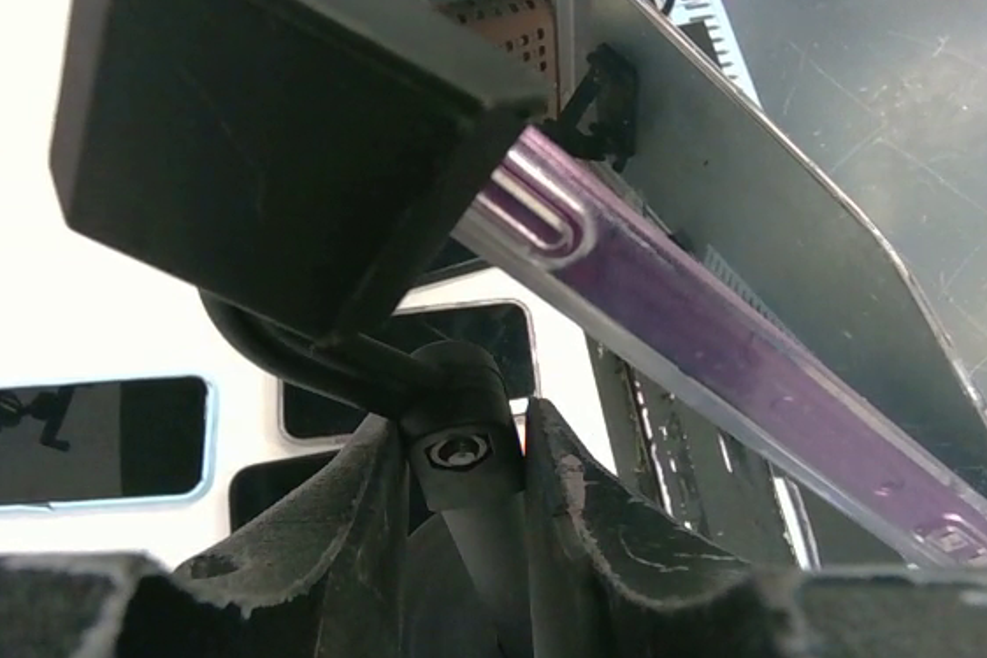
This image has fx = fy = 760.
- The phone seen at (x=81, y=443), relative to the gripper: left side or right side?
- Going by the photo, left.
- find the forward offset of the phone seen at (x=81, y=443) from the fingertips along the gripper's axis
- Still 14.3 cm.
